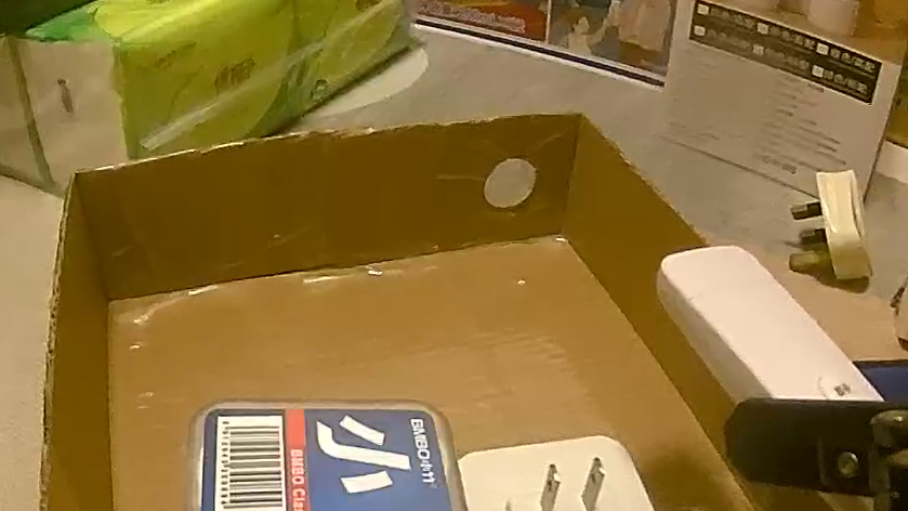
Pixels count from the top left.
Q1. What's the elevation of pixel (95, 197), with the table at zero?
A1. 5.7 centimeters

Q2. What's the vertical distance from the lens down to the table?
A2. 21.0 centimeters

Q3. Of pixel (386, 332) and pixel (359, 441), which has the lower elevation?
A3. pixel (386, 332)

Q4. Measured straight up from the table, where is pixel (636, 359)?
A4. 0.0 centimeters

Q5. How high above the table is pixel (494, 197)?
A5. 2.7 centimeters

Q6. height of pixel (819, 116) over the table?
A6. 4.8 centimeters

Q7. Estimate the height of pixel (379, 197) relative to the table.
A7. 3.5 centimeters

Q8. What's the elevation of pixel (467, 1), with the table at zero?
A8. 2.8 centimeters

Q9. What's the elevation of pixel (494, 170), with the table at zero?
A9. 4.0 centimeters

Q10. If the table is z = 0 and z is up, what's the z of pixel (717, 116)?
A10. 2.6 centimeters

